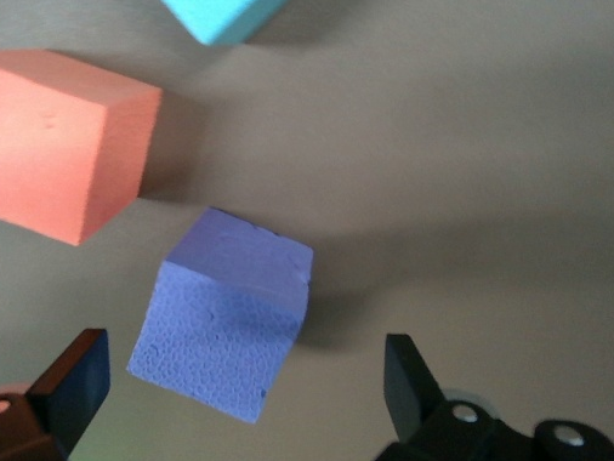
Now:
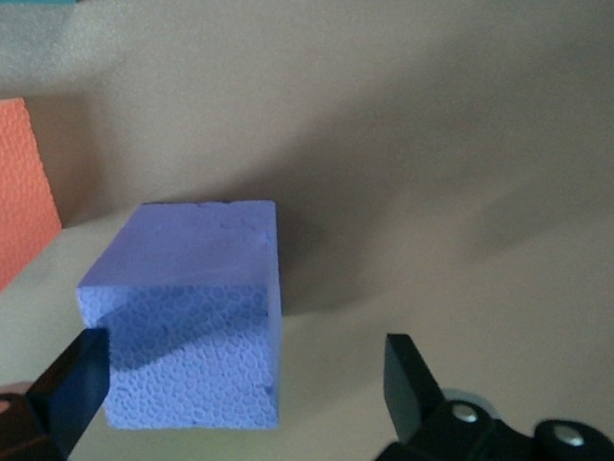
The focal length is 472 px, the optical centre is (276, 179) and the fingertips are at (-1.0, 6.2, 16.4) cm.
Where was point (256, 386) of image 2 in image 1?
[256, 387]
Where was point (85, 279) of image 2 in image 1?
[171, 255]
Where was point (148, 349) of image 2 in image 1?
[191, 326]
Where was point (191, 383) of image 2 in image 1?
[208, 364]
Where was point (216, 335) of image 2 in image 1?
[247, 337]
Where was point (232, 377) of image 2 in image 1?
[242, 373]
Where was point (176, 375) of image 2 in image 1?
[201, 354]
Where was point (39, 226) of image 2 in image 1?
[128, 190]
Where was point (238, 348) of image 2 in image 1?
[258, 354]
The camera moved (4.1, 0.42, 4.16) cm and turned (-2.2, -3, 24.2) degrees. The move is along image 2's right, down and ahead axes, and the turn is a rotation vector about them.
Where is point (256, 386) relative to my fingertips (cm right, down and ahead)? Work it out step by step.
In image 1: (256, 387)
Lens distortion: small
Corrected for the turn = (256, 387) rotated by (2.2, 3, -24.2) degrees = (362, 352)
Shift in x = 362 − 256 = 106 px
Pixels from centre = 362 − 276 = 86 px
Depth = (focal length × move right − pixels from centre × move ahead) ÷ shift = (472 × 4.1 − 86 × 4.16) ÷ 106 = (1935.2 − 357.76) ÷ 106 = 1577.44 ÷ 106 = 14.9 cm
Right of the camera = (x − centre x) × depth ÷ focal length = (256 − 276) × 14.9 ÷ 472 = -0.6 cm
Down from the camera = (y − centre y) × depth ÷ focal length = (386 − 179) × 14.9 ÷ 472 = 6.5 cm
From the fingertips = (right, down, depth) − fingertips = (-0.6, 6.5, 14.9) − (-1.0, 6.2, 16.4) = (0.4, 0.3, -1.5) cm
Between the fingers? yes
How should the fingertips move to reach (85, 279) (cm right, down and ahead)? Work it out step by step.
In image 1: (171, 255)
Lens distortion: small
Corrected for the turn = (171, 255) rotated by (2.2, 3, -24.2) degrees = (232, 267)
Shift in x = 232 − 85 = 147 px
Pixels from centre = 232 − 276 = -44 px
Depth = (focal length × move right − pixels from centre × move ahead) ÷ shift = (472 × 4.1 − (-44) × 4.16) ÷ 147 = (1935.2 − (-183.04)) ÷ 147 = 2118.24 ÷ 147 = 14.4 cm
Right of the camera = (x − centre x) × depth ÷ focal length = (85 − 276) × 14.4 ÷ 472 = -5.8 cm
Down from the camera = (y − centre y) × depth ÷ focal length = (279 − 179) × 14.4 ÷ 472 = 3.1 cm
From the fingertips = (right, down, depth) − fingertips = (-5.8, 3.1, 14.4) − (-1.0, 6.2, 16.4) = (-4.8, -3.1, -2.0) cm
Between the fingers? no
